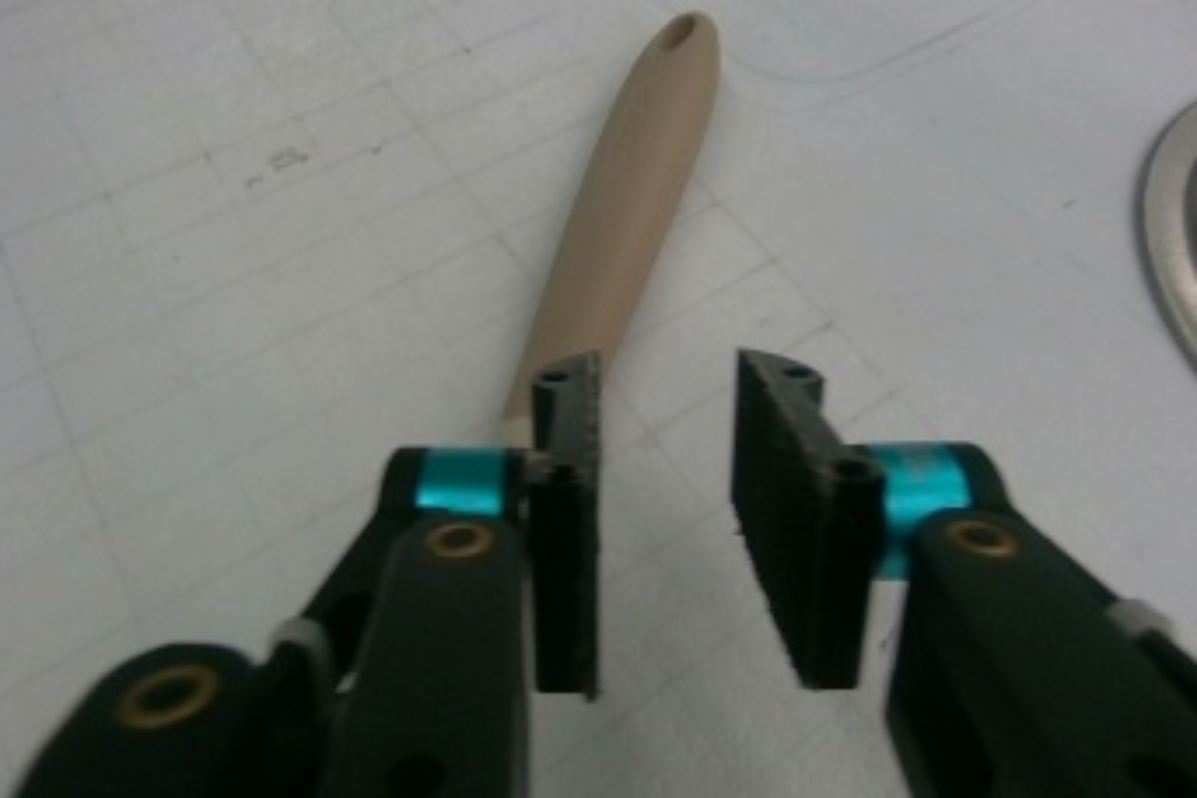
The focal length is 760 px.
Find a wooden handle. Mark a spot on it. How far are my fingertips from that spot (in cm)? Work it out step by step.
Where the fingertips would meet: pixel (651, 435), depth ≈ 11.2 cm
Wooden handle: pixel (638, 166), depth ≈ 16.6 cm
Forward = object depth - fingertip depth = 16.6 - 11.2 = 5.4 cm
Right of the fingertips ≈ 0.1 cm
Down from the fingertips ≈ -5.5 cm
Total distance = √(forward² + right² + down²) = √(5.4² + 0.1² + (-5.5)²) = 7.7 cm
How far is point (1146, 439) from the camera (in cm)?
15.1
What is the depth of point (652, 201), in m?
0.164
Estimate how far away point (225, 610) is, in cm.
13.2
